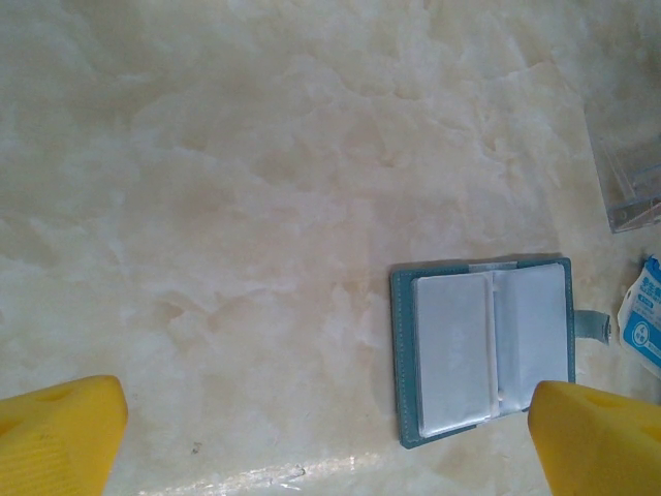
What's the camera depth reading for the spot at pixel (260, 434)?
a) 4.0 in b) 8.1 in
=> b) 8.1 in
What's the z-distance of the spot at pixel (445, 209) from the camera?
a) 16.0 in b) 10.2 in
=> b) 10.2 in
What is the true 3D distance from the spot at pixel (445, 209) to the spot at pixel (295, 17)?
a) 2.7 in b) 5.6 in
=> b) 5.6 in
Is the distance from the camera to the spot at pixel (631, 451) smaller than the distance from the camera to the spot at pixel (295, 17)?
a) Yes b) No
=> a) Yes
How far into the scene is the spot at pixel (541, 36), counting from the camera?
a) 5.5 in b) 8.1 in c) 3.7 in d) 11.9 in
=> d) 11.9 in
